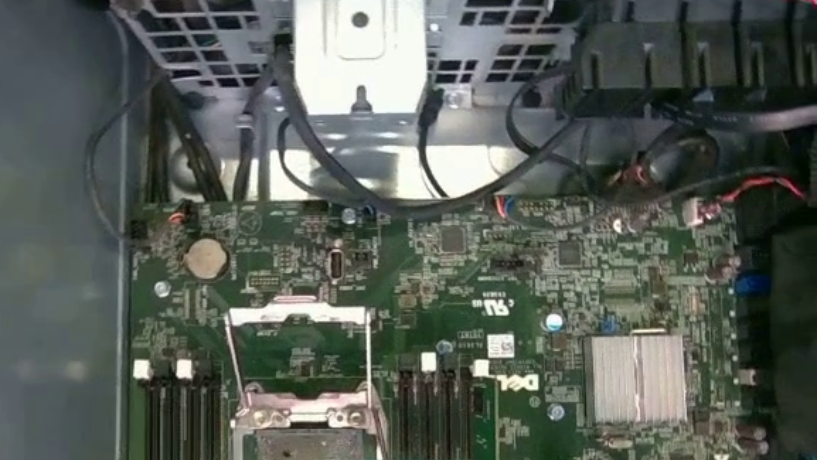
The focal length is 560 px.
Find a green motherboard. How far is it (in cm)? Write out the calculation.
Position in the image: (484, 305)
Endpoints: (130, 394), (739, 392)
Size in pixels = √((739 - 130)² + (394 - 392)²) = 609 px
True size ≈ 30.0 cm
Distance = focal length · true size / size in pixels = 560 · 30.0 / 609 = 27.6 cm
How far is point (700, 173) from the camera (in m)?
0.277
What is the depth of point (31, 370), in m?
0.204
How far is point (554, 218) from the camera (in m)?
0.282
